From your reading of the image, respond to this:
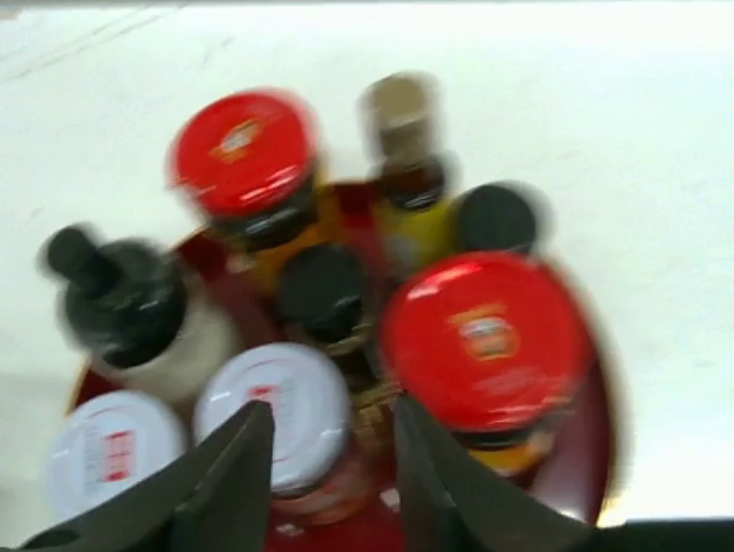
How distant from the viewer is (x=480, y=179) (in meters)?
0.42

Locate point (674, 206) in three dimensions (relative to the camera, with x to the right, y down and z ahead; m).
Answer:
(0.183, -0.041, 0.391)

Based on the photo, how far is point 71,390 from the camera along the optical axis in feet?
1.30

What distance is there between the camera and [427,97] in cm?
25.7

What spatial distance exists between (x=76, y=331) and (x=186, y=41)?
1.138ft

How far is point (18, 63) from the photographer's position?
0.58 metres

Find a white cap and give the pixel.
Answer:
(273, 398)

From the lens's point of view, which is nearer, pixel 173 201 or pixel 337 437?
pixel 337 437

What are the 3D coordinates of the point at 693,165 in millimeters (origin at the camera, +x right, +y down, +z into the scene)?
(200, -67, 403)

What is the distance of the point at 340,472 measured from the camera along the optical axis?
0.27 metres

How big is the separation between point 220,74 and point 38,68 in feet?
0.60

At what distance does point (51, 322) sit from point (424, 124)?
30.3cm

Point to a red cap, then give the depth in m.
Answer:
(483,342), 0.219 m

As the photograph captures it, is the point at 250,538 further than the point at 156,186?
No

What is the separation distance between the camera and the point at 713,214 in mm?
383

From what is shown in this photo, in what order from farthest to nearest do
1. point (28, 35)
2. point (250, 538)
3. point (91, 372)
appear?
point (28, 35)
point (91, 372)
point (250, 538)

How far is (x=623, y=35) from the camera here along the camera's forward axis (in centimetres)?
46.7

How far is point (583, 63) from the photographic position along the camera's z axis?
0.46m

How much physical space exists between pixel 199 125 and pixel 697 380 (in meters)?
0.28
